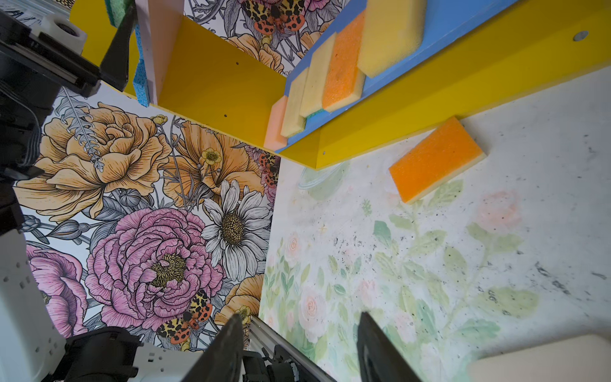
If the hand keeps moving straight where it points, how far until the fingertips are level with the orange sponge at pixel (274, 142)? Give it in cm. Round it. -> 42
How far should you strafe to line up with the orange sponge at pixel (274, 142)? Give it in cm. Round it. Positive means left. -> +5
